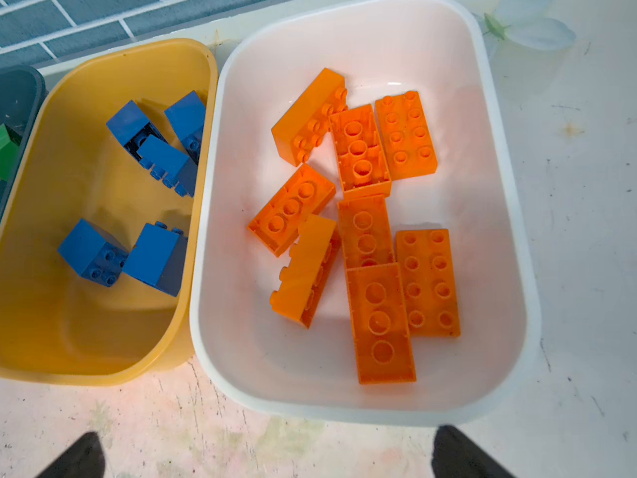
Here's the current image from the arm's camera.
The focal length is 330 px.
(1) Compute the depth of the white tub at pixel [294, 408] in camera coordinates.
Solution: ~6.0 inches
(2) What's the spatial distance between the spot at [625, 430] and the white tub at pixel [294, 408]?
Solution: ~6.9 inches
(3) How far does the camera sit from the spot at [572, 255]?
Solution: ~9.2 inches
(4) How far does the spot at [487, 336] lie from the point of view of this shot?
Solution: ~7.5 inches
